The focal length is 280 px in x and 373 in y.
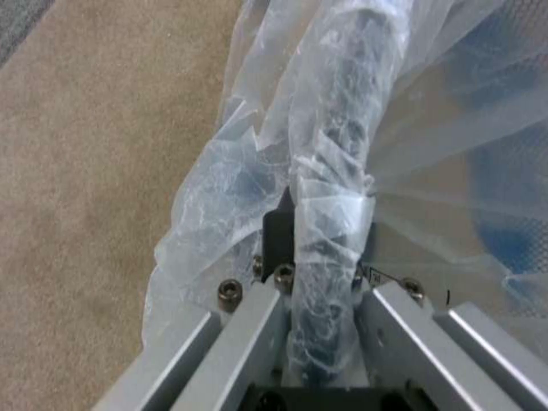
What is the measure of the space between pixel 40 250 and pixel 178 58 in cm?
30.1

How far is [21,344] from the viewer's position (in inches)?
13.81

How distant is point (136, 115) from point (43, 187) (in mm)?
153

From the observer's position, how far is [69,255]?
0.380 meters

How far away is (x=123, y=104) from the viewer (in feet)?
1.444

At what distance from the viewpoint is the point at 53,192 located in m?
0.398

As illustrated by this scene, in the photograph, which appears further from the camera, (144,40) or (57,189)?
(144,40)

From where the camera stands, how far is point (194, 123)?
44.2 cm

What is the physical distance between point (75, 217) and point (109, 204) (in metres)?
0.049

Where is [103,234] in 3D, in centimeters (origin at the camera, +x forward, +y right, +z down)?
(39.0, -24.2, 3.1)

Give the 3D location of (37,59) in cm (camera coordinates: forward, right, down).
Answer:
(44.7, -38.8, -18.1)

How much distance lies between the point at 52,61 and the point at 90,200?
8.01 inches

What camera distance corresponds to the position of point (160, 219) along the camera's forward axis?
402mm

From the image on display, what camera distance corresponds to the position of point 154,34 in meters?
0.478

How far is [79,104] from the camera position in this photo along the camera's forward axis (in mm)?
433
